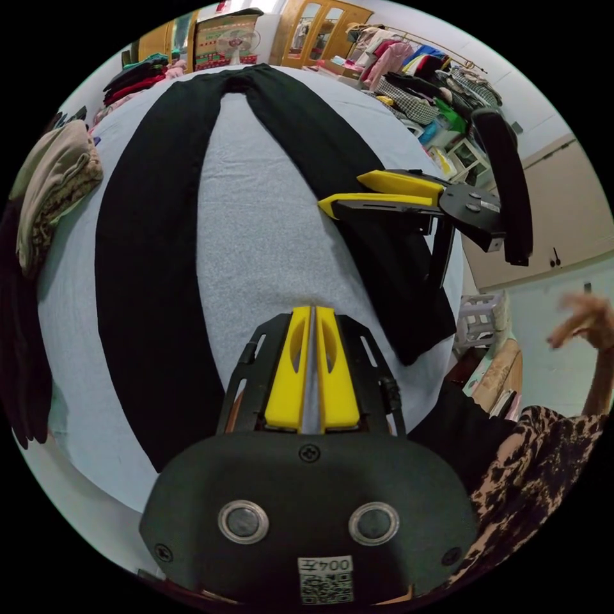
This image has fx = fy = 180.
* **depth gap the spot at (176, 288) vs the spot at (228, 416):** 45 mm.
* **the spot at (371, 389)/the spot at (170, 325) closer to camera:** The spot at (371, 389).
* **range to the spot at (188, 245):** 106 mm.
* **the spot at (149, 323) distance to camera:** 97 mm.
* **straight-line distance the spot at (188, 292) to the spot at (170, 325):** 27 mm.
